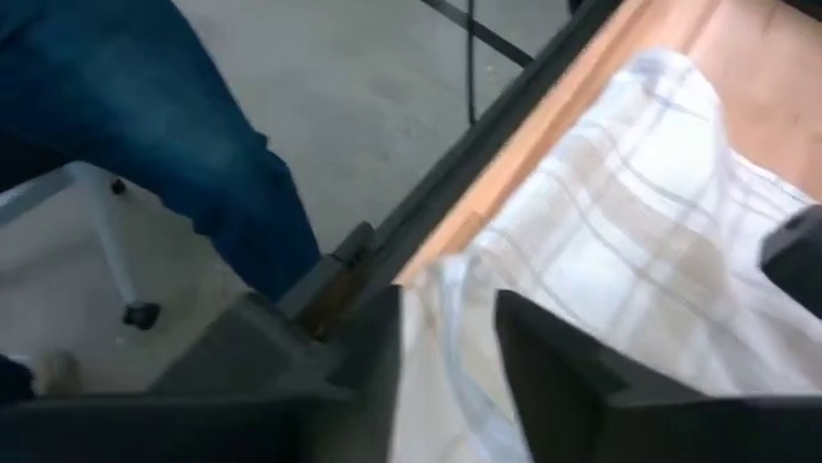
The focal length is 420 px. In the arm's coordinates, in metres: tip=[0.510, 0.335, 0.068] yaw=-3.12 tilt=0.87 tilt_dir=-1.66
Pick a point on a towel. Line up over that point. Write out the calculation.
Towel: pixel (437, 347)
Where the gripper would land: (418, 354)
Offset right in the picture ≈ 0.007 m
Offset up in the picture ≈ 0.003 m
Picture right, in the arm's axes = (cos(yaw), sin(yaw)) = (cos(-3.12), sin(-3.12)) = (-1.000, -0.022)
Picture up, in the arm's axes = (-sin(yaw), cos(yaw)) = (0.022, -1.000)
Move = offset right × picture right + offset up × picture up = 0.007 × (-1.000, -0.022) + 0.003 × (0.022, -1.000) = (-0.007, -0.003) m
Target = tip + move = (0.510, 0.335) + (-0.007, -0.003) = (0.503, 0.332) m
Length of the move = √((-0.007)² + (-0.003)²) = 0.008 m
Lined up before the move (within 0.02 m)? 0.008 < 0.02, so yes
